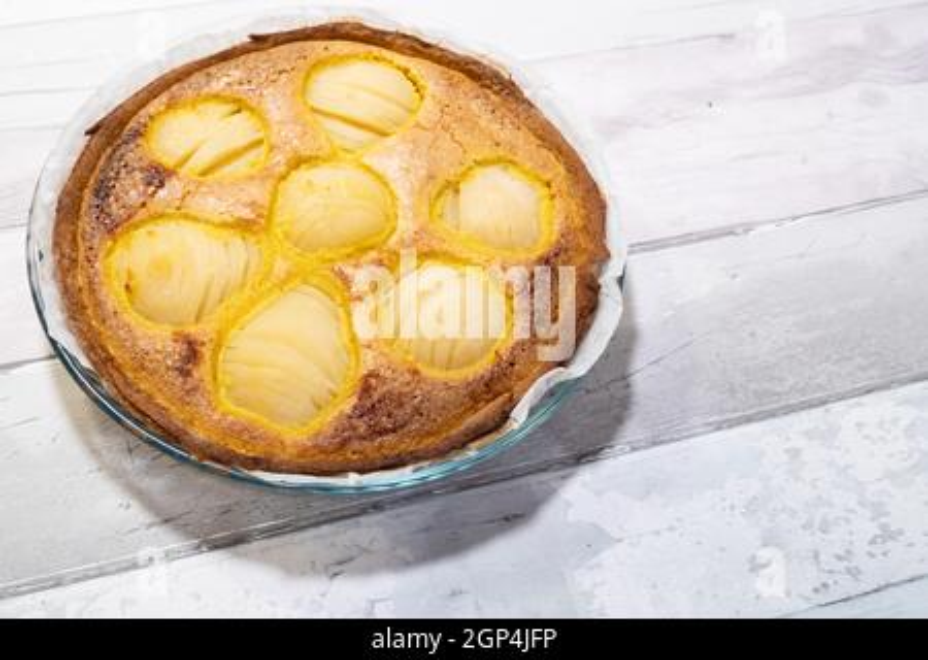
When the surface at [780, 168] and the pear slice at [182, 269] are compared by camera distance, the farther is the surface at [780, 168].
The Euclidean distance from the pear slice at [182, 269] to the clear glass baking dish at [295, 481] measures 4.4 in.
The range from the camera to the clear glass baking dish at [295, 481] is 33.7 in.
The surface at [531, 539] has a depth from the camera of 37.1 in.
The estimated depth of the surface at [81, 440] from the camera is 37.0 in.
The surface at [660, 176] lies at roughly 41.4 in from the camera.
